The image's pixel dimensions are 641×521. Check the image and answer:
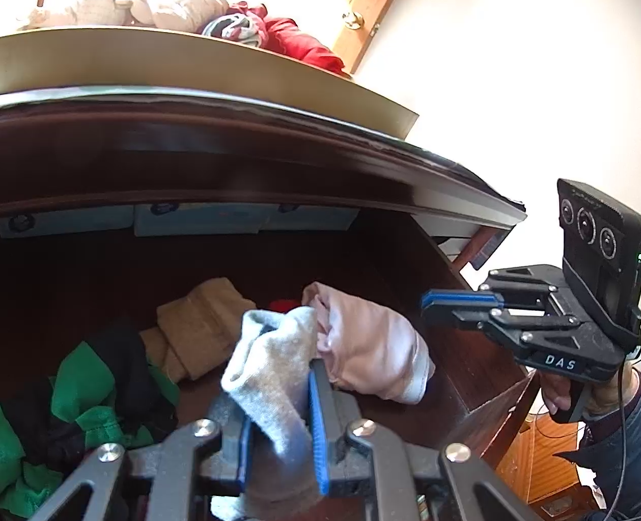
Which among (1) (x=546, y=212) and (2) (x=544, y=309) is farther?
(1) (x=546, y=212)

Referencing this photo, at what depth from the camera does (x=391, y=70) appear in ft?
3.020

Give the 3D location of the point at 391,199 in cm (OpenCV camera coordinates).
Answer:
(6.6, -5.6, 27.8)

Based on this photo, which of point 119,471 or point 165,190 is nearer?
point 119,471

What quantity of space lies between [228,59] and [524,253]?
1062 millimetres

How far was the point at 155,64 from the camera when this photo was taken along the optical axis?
0.117m

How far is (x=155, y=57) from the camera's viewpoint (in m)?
0.114

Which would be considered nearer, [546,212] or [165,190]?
[165,190]

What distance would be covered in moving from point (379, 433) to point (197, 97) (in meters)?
0.158

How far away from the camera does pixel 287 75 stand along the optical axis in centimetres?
16.4

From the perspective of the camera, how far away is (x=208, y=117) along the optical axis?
0.428ft

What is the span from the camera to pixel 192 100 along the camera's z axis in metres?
0.126

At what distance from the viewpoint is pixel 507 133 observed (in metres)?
0.816

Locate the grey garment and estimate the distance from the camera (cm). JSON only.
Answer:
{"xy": [273, 360], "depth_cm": 10.2}

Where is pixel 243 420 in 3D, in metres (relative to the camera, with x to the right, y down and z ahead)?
(-0.024, 0.050, 0.086)

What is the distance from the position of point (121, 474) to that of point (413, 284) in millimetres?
360

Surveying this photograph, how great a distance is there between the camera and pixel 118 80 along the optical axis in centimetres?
11.1

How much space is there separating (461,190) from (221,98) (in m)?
0.282
